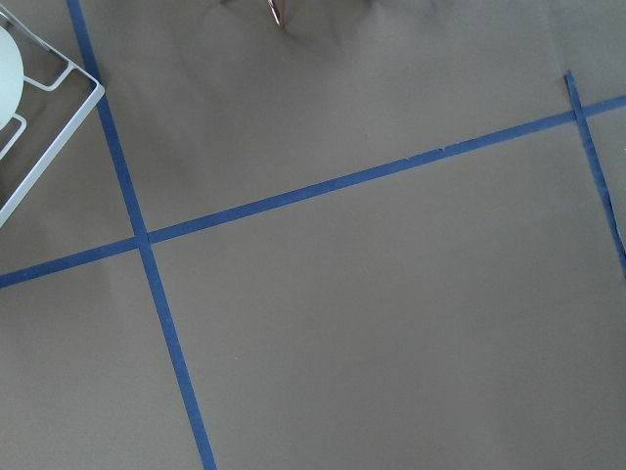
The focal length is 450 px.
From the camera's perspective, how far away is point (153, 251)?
1.230 ft

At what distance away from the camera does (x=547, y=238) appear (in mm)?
409

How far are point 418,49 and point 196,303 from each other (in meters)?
0.292

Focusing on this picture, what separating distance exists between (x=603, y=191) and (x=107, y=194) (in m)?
0.438

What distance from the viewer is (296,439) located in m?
0.382

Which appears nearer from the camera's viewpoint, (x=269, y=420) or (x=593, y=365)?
(x=269, y=420)

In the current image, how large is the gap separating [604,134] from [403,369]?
284 millimetres

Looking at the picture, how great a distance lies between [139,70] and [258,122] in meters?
0.107

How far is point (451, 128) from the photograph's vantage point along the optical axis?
404mm

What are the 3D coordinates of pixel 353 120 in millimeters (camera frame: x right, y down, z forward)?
(35, -101, 395)

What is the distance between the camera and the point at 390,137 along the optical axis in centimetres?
39.8

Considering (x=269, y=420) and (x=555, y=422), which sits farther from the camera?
(x=555, y=422)

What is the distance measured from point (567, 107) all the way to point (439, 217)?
160 millimetres

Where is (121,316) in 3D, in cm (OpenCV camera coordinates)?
(-15.6, 6.4, 37.1)

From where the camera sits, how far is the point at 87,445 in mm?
364

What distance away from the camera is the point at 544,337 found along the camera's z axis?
1.332 ft

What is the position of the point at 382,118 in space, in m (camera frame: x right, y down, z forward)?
(0.061, -0.104, 0.398)

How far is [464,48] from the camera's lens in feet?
1.337

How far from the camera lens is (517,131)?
0.410m
